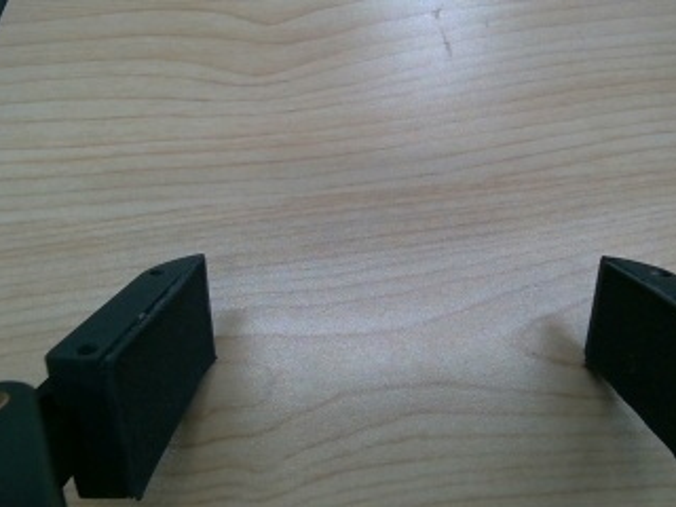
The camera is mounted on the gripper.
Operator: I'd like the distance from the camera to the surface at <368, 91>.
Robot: approx. 13.8cm
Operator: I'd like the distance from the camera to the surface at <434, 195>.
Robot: approx. 12.1cm
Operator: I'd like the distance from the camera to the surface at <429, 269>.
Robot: approx. 11.1cm
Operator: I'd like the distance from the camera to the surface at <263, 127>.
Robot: approx. 13.4cm
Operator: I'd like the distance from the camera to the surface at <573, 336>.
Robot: approx. 10.2cm
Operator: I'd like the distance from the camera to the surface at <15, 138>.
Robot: approx. 13.5cm
